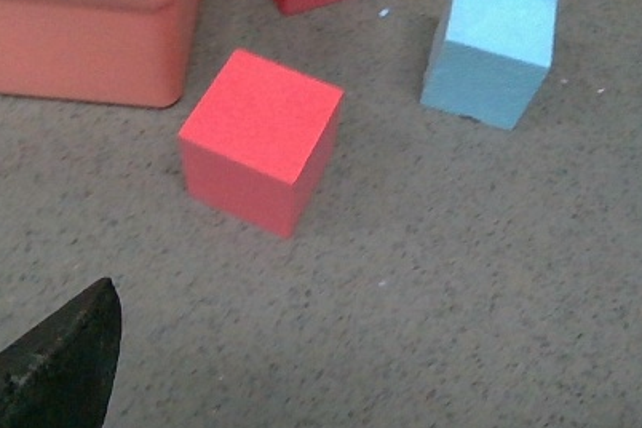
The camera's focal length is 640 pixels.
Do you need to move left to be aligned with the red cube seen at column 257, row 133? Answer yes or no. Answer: Yes
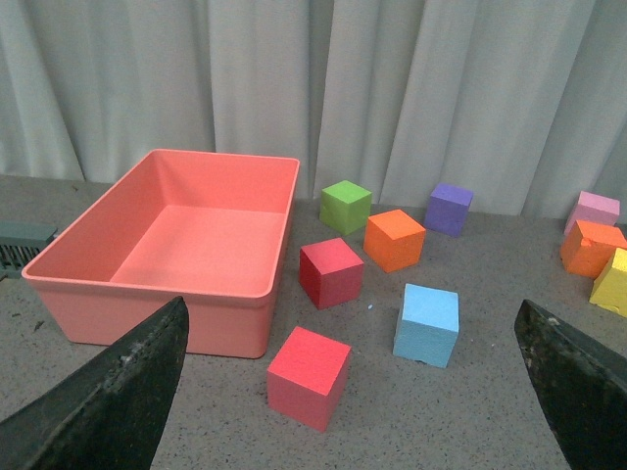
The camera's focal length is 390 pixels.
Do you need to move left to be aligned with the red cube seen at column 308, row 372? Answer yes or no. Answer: Yes
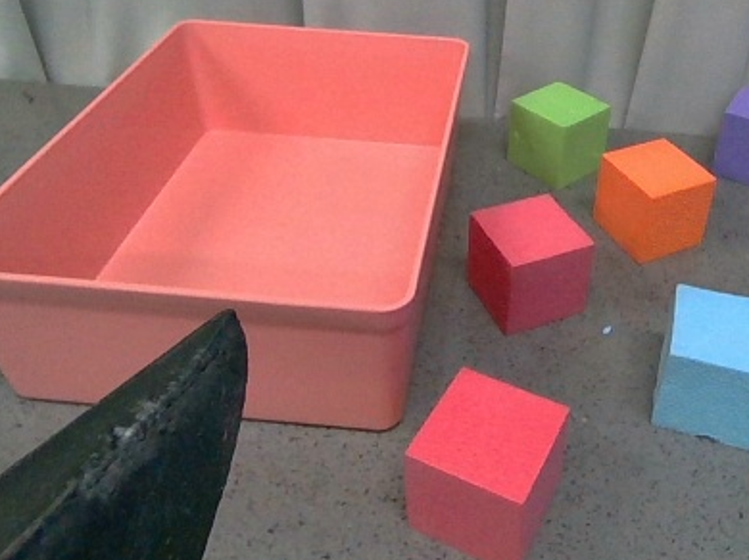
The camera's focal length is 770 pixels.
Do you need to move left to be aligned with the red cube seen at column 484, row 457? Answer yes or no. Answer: Yes
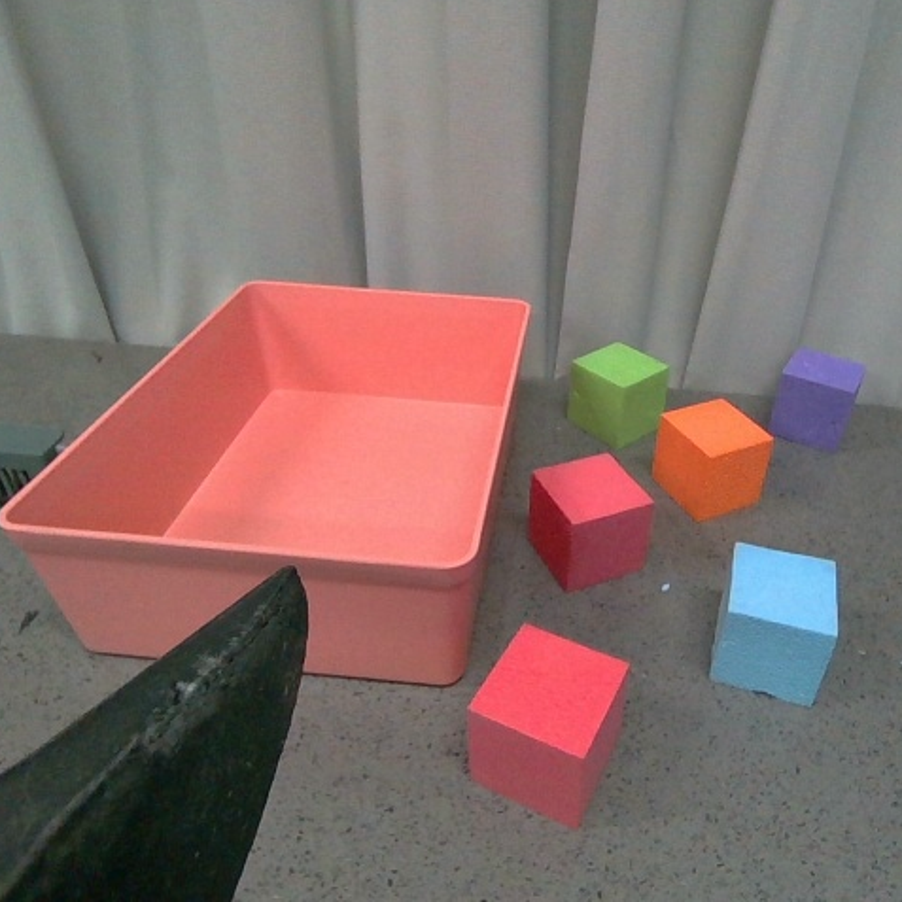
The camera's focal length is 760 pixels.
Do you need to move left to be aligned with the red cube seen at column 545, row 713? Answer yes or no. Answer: Yes
